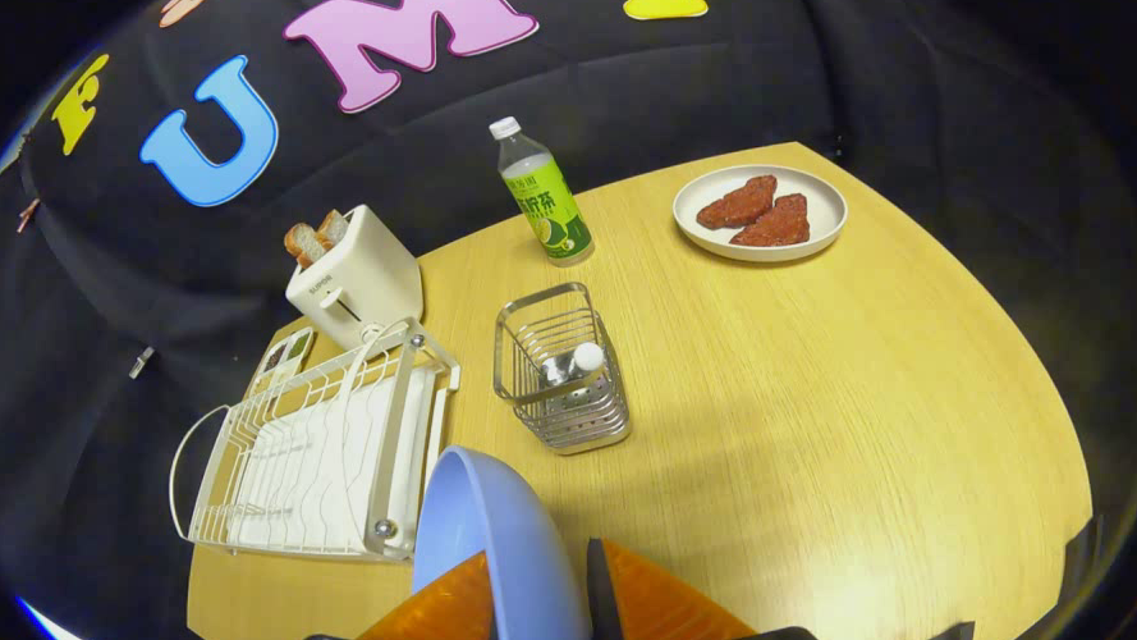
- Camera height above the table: 28.4 centimetres
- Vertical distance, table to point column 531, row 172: 14.2 centimetres
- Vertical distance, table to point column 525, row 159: 15.8 centimetres
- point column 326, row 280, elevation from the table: 14.6 centimetres
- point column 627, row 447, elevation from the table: 0.0 centimetres
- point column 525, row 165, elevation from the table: 15.1 centimetres
